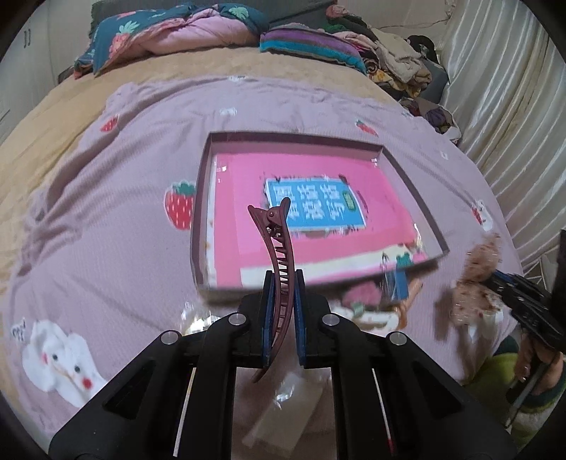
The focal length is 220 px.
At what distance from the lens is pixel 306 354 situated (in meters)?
0.06

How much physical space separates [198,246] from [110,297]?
0.11 m

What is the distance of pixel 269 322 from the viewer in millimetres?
80

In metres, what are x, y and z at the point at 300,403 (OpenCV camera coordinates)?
(0.016, 0.156, 0.144)

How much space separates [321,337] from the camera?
0.07 m

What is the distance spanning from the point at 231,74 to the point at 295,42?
573mm

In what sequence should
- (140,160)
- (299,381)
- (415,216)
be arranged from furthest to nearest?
(415,216) → (140,160) → (299,381)

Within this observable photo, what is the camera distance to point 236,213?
250mm

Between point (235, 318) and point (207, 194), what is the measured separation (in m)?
0.20

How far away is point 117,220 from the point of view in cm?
20.8

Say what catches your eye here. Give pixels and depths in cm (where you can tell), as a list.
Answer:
- matt woven bedspread (106, 219): 20.6 cm
- glossy plastic hair clip (279, 269)

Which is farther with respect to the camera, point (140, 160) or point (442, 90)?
point (442, 90)

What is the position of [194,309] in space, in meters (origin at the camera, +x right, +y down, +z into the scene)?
(-0.081, 0.077, 0.178)

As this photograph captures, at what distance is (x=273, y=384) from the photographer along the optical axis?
153 mm

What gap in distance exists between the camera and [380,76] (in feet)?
4.16

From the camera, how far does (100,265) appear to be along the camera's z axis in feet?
0.57

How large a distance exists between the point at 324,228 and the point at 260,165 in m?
0.13

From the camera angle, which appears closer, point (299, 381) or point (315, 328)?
point (315, 328)
